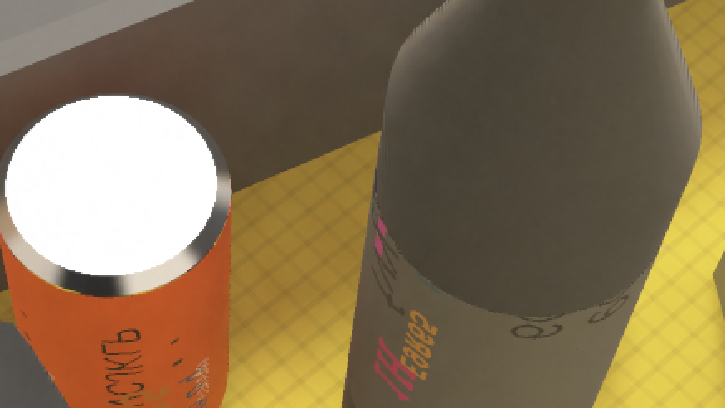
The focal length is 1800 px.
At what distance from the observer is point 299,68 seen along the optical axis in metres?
0.591

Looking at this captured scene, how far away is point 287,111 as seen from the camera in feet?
2.002

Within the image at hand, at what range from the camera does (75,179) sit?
0.493 metres

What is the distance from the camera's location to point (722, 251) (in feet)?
2.095

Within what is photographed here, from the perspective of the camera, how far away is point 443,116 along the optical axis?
0.414 m

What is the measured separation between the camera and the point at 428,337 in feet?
1.555
